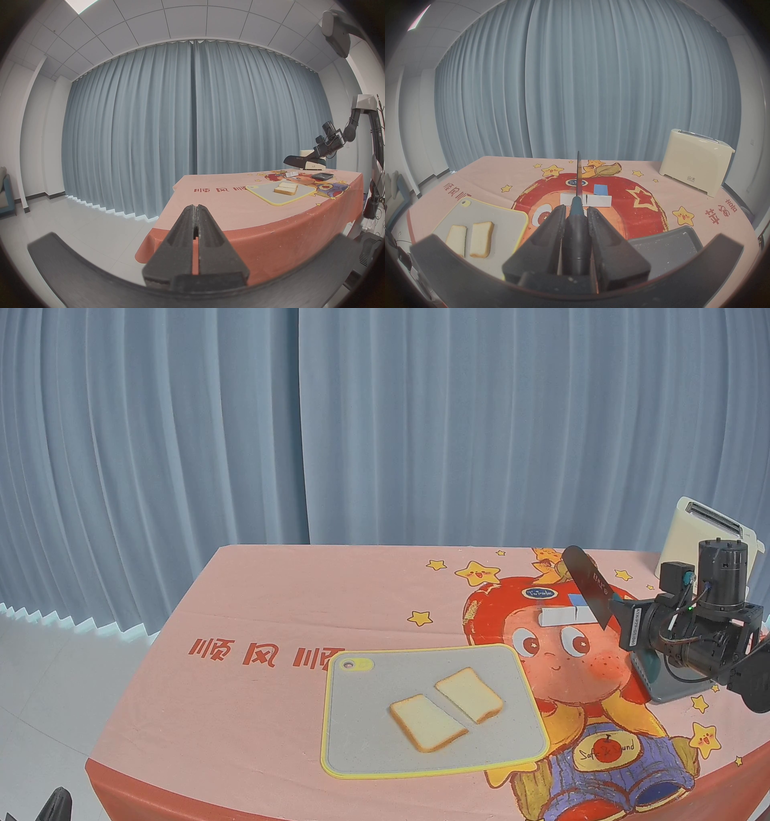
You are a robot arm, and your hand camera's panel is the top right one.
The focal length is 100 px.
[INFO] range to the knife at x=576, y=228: 69 millimetres.
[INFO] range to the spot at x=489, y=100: 888 millimetres.
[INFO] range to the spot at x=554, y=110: 861 millimetres.
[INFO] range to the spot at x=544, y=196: 254 millimetres.
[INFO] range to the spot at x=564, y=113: 895 millimetres.
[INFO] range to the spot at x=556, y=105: 855 millimetres.
